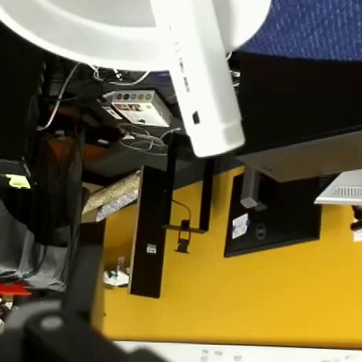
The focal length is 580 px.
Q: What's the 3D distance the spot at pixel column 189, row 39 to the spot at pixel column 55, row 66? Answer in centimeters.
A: Approximately 162.5 cm
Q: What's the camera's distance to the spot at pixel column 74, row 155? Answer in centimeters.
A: Approximately 224.8 cm
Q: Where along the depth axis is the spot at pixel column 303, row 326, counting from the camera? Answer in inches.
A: Approximately 80.7 in
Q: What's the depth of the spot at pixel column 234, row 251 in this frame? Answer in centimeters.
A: Approximately 234.1 cm
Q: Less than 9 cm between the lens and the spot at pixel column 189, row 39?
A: No
